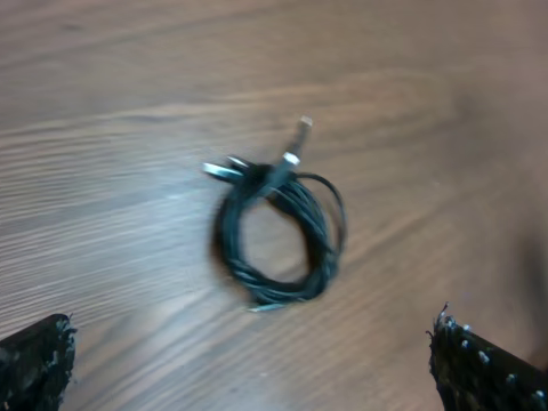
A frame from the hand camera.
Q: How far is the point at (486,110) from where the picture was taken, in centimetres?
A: 48.8 centimetres.
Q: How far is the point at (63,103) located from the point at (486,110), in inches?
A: 19.2 inches.
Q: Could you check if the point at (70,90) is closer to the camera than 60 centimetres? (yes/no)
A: Yes.
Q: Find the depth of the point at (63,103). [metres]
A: 0.294 metres.
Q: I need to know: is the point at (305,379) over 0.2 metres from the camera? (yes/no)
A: Yes.
